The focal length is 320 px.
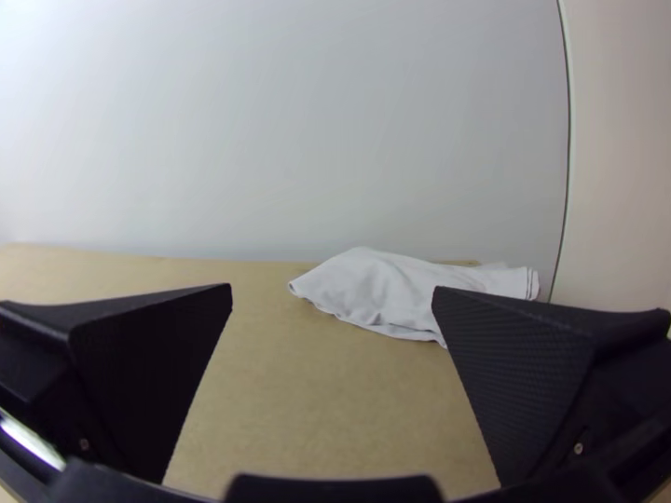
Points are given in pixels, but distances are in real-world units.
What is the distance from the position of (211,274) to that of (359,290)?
0.258 m

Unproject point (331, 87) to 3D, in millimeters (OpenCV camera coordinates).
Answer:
(-7, -291, 515)

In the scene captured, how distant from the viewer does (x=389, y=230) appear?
0.604 metres

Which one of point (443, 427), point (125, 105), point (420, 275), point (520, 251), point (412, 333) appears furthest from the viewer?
point (520, 251)

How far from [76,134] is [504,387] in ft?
2.686

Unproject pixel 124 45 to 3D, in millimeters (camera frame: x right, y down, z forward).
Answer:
(-449, -417, 456)

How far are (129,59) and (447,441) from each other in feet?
2.581

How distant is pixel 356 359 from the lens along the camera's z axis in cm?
31.4

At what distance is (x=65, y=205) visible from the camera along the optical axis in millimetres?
562

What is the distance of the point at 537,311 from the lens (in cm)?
6.0

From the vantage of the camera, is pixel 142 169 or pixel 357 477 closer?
pixel 357 477

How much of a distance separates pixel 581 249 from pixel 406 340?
2.026 ft

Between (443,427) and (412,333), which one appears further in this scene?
(412,333)

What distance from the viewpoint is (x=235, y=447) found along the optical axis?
200 mm

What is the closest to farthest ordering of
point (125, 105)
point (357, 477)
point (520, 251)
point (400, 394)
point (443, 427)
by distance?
point (357, 477), point (443, 427), point (400, 394), point (125, 105), point (520, 251)

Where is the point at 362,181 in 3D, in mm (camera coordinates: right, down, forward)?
(49, -128, 572)

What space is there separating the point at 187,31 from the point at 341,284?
552 mm

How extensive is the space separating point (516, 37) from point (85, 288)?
954 millimetres

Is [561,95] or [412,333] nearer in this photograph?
[412,333]

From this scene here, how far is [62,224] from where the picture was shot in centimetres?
57.7

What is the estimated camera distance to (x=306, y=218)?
0.592 metres

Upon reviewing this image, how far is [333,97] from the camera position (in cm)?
52.2

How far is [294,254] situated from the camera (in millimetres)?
613
